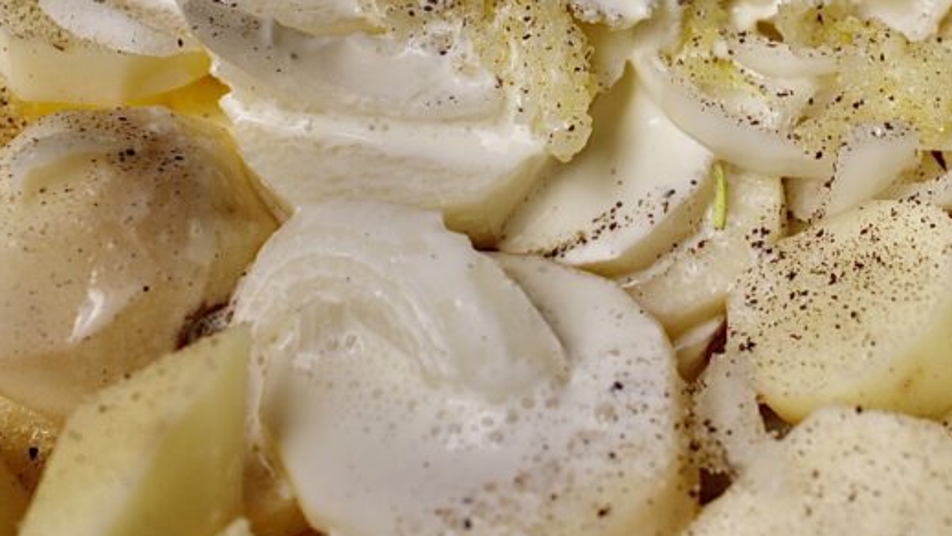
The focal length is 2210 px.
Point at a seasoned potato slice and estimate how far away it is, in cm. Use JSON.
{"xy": [868, 314], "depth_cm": 32.4}
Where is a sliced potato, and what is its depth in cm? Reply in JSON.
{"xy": [87, 252], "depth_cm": 32.2}
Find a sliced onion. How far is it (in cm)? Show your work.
Position in the image: (727, 125)
Edge pixels: (637, 72), (824, 177)
Size in the image = sqrt((824 - 637)^2 + (177 - 72)^2) = 214 px
True size: about 3.4 cm
Depth = focal length * true size / size in the image = 2210 * 3.4 / 214 = 35.1 cm
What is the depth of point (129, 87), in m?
0.36
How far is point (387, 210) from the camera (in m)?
0.33
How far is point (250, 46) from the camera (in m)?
0.34
